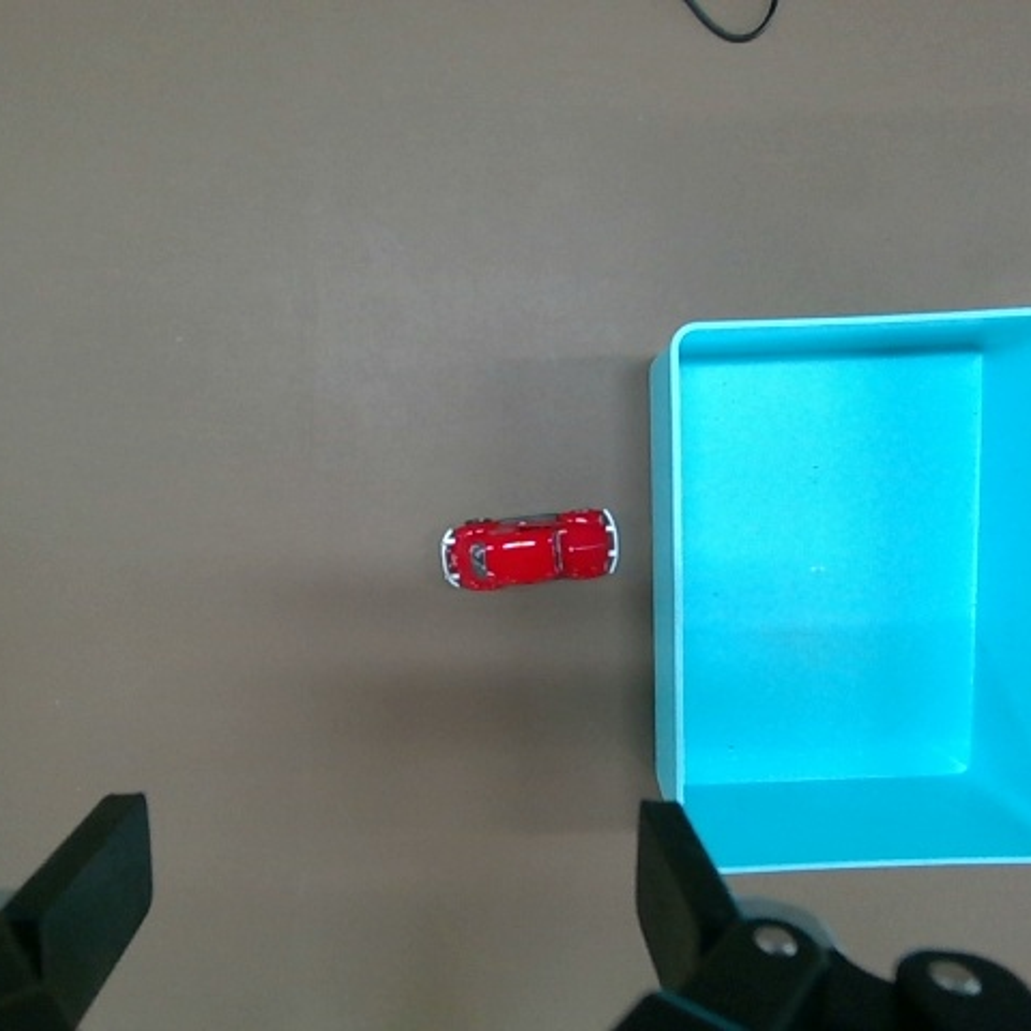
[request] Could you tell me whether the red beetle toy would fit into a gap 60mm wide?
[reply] yes
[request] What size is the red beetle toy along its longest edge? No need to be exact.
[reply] about 113mm
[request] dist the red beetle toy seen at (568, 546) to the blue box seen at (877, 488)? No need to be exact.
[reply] about 218mm
